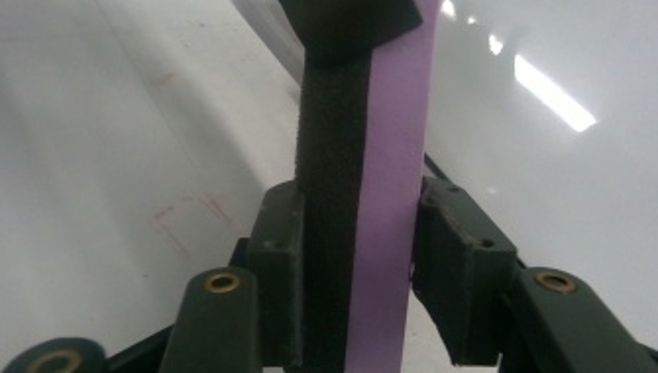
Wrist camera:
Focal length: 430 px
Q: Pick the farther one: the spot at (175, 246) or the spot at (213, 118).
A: The spot at (213, 118)
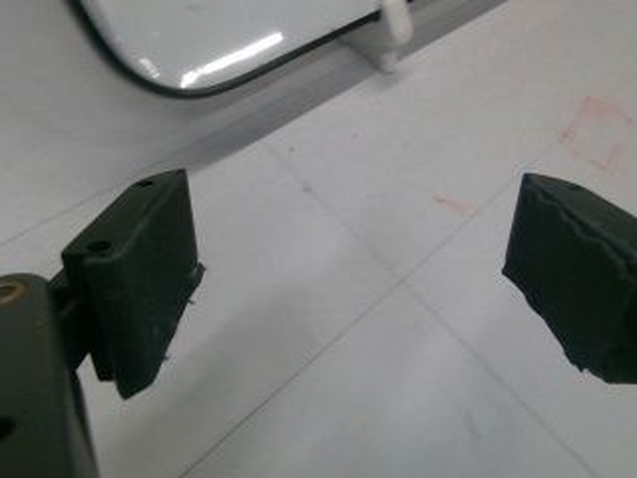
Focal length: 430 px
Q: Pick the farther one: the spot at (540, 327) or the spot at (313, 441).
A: The spot at (540, 327)
